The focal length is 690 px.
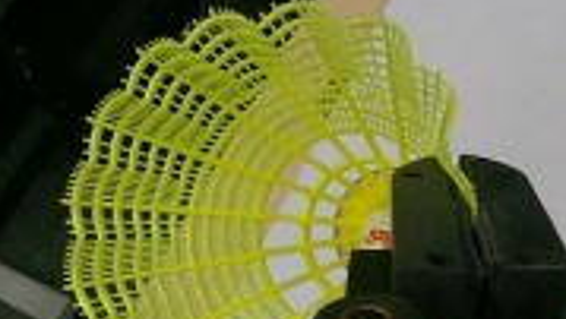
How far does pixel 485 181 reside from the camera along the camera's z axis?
112mm

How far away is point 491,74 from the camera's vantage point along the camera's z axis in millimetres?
440

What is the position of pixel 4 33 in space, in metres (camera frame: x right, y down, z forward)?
(-0.374, -0.171, 1.045)

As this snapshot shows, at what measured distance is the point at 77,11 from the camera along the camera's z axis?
1.22 metres

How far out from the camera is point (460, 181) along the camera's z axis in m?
0.12

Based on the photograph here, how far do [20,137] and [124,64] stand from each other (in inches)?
35.58

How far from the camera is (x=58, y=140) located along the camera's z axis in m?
1.85

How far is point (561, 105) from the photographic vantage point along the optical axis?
40.0 centimetres

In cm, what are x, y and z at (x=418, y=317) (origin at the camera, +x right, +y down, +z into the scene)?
(1.5, 1.7, 7.4)

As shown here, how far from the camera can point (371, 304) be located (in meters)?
0.08

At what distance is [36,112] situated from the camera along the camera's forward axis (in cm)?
197.7

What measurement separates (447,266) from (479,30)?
0.41 m

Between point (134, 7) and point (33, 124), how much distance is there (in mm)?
890

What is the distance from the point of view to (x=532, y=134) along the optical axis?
1.307 feet

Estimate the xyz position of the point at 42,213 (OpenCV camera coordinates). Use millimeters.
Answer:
(-545, 129, 1709)

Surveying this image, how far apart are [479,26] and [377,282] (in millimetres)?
408
